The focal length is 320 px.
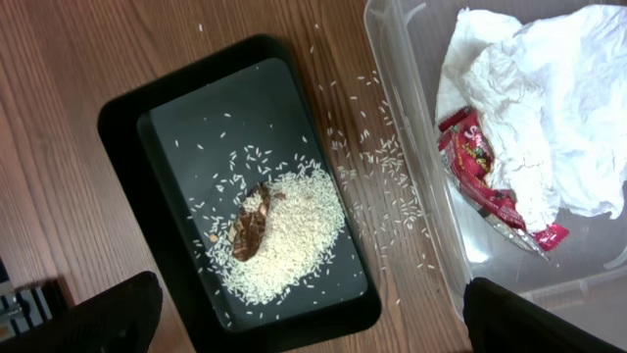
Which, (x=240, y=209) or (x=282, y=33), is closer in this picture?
(x=282, y=33)

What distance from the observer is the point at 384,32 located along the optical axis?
0.915 ft

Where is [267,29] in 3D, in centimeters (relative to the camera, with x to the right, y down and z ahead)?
(-4.3, -13.5, 29.0)

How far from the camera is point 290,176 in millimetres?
305

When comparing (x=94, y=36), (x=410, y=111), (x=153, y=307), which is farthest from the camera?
(x=94, y=36)

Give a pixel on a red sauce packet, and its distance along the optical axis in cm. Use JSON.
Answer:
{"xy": [485, 181], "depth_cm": 26.5}

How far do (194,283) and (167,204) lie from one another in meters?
0.087

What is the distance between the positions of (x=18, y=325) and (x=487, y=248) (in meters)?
0.498

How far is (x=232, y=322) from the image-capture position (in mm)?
339

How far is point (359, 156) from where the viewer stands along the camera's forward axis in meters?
0.299

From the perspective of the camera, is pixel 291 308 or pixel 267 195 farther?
pixel 291 308

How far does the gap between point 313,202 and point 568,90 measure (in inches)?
9.14

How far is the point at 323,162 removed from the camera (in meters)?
0.301

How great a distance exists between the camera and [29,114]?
0.327 m

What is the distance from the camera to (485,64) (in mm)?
233

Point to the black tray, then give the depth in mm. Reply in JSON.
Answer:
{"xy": [122, 157], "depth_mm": 295}

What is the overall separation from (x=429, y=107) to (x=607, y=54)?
0.137 metres

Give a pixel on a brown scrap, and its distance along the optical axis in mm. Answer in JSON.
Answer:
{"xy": [253, 226], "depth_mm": 294}

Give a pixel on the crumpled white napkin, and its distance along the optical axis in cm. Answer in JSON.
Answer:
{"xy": [549, 98], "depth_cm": 25.4}

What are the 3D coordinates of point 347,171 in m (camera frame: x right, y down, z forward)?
(0.030, -0.007, 0.302)

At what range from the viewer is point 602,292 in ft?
0.961
